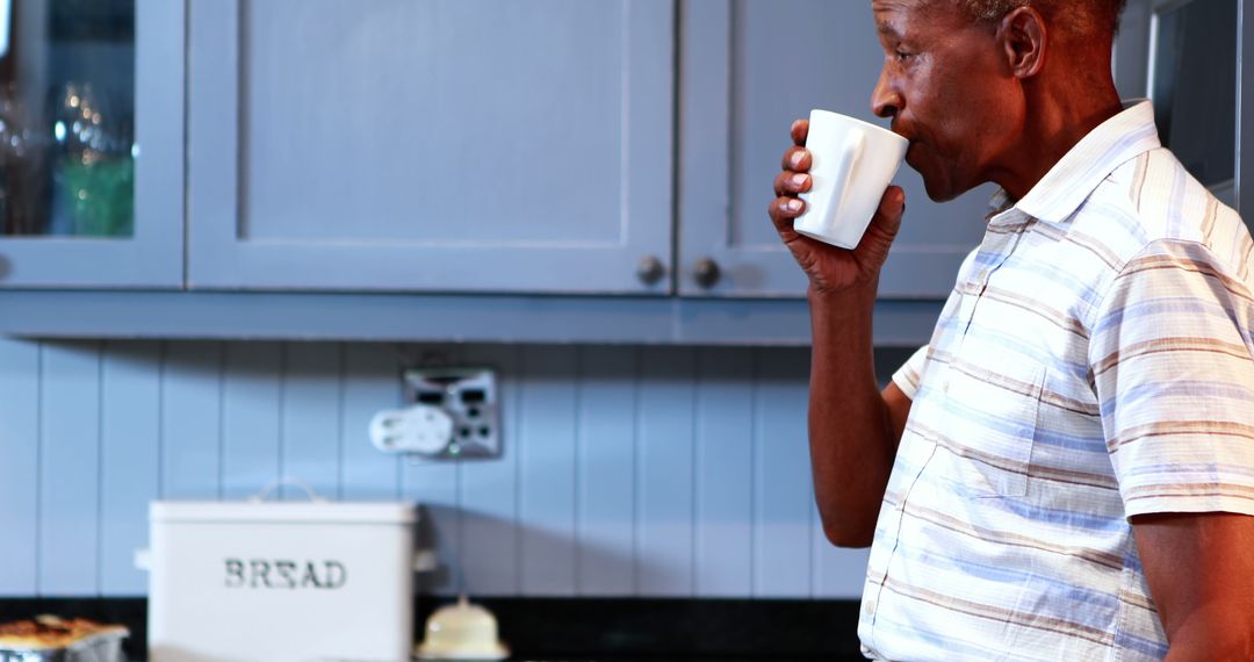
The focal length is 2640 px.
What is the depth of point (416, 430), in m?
3.523
